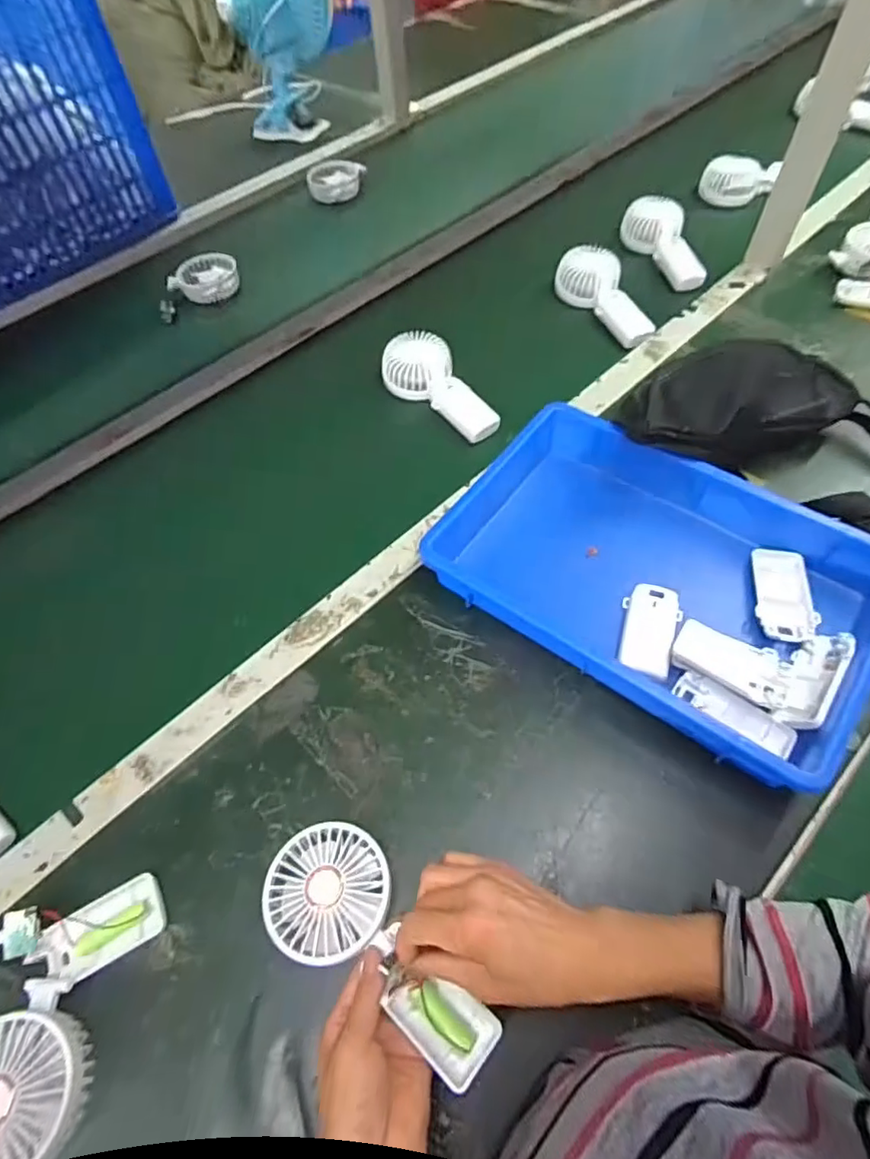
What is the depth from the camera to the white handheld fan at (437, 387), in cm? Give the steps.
Edge pixels: (395, 336), (475, 445)
Actual span across the line of sight ≈ 16.6 cm
Span in pixels = √((475 − 395)² + (445 − 336)²) = 135 px
Focal length ≈ 580 px
Depth = focal length × actual span ÷ span in pixels = 580 × 16.6 ÷ 135 = 71.3 cm
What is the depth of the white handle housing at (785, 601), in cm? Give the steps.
Edge pixels: (781, 550), (789, 643)
Actual span across the line of sight ≈ 8.6 cm
Span in pixels = √((789 − 781)² + (643 − 550)²) = 93 px
Depth = focal length × actual span ÷ span in pixels = 580 × 8.6 ÷ 93 = 53.6 cm
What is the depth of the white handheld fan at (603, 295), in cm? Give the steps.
Edge pixels: (560, 259), (655, 330)
Actual span across the line of sight ≈ 16.4 cm
Span in pixels = √((655 − 560)² + (330 − 259)²) = 119 px
Depth = focal length × actual span ÷ span in pixels = 580 × 16.4 ÷ 119 = 79.9 cm
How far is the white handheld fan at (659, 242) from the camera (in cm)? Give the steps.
Edge pixels: (642, 196), (679, 293)
Actual span across the line of sight ≈ 15.2 cm
Span in pixels = √((679 − 642)² + (293 − 196)²) = 104 px
Depth = focal length × actual span ÷ span in pixels = 580 × 15.2 ÷ 104 = 84.8 cm
